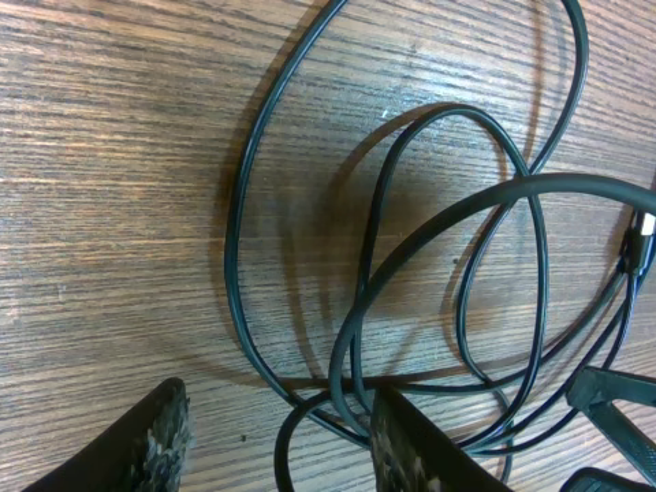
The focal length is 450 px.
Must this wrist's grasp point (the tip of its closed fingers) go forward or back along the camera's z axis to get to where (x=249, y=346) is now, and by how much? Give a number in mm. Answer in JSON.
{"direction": "forward", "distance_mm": 36}

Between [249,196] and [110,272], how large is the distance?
4.1 cm

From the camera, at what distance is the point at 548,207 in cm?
19.3

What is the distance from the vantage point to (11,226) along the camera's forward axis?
90 millimetres

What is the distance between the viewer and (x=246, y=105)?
11.0 cm

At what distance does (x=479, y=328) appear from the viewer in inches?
7.78

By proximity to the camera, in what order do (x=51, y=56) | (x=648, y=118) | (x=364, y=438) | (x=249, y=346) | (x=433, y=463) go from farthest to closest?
(x=648, y=118) > (x=364, y=438) > (x=249, y=346) > (x=51, y=56) > (x=433, y=463)

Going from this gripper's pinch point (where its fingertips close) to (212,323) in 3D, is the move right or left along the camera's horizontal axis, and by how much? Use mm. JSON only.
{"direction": "left", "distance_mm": 23}

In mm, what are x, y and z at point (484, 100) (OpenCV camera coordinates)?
(52, -48, 153)

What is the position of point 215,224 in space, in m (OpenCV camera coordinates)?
(-0.030, -0.006, 0.116)

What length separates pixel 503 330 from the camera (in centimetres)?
20.9

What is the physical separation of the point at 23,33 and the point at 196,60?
1.36 inches

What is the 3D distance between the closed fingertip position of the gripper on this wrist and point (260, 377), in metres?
0.05

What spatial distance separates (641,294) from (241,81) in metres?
0.27

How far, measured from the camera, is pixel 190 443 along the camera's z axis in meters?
0.14

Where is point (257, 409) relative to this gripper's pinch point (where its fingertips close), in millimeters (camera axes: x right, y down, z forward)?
(-14, 21, 52)

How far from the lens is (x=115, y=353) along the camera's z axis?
113mm

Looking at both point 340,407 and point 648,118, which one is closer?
point 340,407

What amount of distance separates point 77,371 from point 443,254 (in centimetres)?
12.6

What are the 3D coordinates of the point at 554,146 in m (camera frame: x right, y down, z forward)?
(0.085, -0.038, 0.177)

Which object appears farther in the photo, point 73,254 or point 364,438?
point 364,438

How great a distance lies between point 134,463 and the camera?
6.2 centimetres

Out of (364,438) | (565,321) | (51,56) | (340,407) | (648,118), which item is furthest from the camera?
(565,321)

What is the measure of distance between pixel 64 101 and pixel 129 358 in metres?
0.07

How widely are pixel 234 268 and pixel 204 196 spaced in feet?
0.07

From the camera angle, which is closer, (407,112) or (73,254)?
(73,254)

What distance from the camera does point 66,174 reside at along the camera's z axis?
93 millimetres
